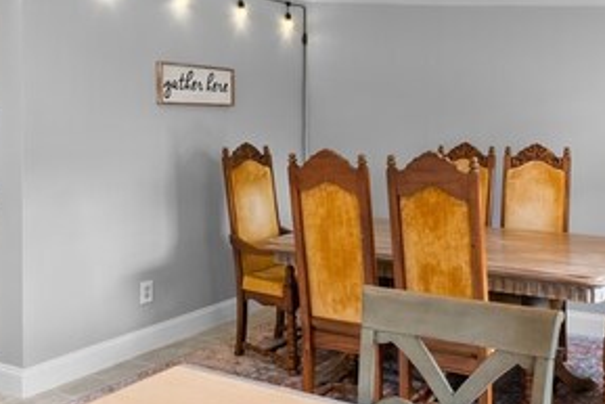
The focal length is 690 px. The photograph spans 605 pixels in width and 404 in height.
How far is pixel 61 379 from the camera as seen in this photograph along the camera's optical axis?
3796 mm

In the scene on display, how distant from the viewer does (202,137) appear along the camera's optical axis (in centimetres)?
448

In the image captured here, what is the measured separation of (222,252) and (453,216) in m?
2.33

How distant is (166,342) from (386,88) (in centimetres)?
226

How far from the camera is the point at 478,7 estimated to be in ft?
15.0

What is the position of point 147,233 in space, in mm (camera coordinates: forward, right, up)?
(4191, -873, -165)

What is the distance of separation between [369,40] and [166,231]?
6.57ft

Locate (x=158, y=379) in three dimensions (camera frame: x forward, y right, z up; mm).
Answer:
(1599, -302, -378)

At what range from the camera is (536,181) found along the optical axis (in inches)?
158

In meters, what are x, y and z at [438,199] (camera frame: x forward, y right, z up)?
(2.75, 0.55, 0.01)

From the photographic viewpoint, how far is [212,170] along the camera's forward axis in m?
4.61

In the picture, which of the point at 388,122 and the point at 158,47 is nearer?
the point at 158,47

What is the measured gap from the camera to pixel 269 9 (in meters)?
4.93

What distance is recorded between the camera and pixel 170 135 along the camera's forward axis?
4.26 meters

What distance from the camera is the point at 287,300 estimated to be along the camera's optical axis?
3.76m

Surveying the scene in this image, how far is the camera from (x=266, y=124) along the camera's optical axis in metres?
5.01

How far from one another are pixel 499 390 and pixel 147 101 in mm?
2503

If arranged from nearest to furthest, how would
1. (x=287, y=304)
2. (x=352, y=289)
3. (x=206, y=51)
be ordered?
1. (x=352, y=289)
2. (x=287, y=304)
3. (x=206, y=51)

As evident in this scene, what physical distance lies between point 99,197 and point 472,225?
2120 millimetres

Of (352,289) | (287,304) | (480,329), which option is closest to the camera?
(480,329)

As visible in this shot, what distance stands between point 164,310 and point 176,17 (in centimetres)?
177

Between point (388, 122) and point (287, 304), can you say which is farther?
point (388, 122)

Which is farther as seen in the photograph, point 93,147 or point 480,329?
point 93,147
